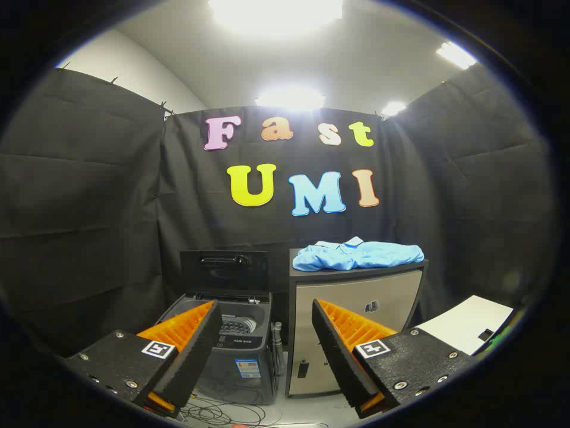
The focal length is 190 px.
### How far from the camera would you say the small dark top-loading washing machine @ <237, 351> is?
40.3 centimeters

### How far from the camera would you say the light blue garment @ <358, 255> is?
50.4 centimeters

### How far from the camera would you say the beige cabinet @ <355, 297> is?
43.1 centimeters

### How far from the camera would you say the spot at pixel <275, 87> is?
224.9 centimeters

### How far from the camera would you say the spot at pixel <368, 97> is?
238.8 centimeters

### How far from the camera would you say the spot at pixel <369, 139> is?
140.4 centimeters

